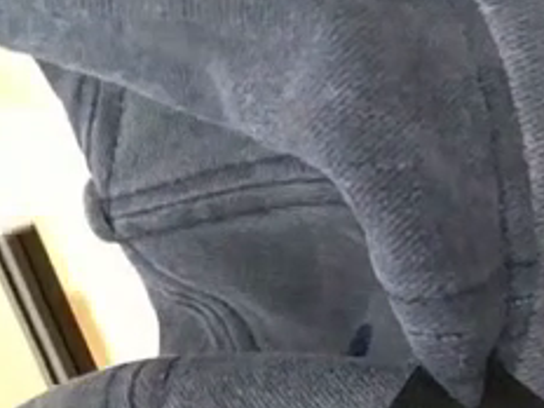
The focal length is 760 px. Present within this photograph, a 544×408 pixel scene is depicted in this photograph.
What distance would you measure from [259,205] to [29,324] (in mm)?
336

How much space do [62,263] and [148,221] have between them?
30.8cm

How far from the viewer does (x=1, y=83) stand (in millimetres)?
286

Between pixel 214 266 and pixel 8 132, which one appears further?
pixel 8 132

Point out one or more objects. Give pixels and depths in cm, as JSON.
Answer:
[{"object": "crown", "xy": [463, 348], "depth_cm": 9.0}]

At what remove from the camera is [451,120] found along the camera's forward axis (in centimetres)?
8.9

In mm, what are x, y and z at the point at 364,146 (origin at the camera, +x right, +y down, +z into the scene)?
(11, -6, 87)

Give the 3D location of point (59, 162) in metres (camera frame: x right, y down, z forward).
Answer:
(-0.085, -0.016, 0.330)

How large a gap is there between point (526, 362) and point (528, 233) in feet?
0.057

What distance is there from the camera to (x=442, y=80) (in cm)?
8.9

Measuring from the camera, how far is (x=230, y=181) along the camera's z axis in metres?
0.114

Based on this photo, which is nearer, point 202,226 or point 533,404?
point 533,404

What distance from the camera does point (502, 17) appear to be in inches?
3.61

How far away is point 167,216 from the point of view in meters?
0.121

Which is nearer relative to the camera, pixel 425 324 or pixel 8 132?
pixel 425 324

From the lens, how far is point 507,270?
9.1cm

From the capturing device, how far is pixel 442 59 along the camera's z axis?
0.090 metres

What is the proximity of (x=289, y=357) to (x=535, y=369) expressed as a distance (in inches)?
1.35
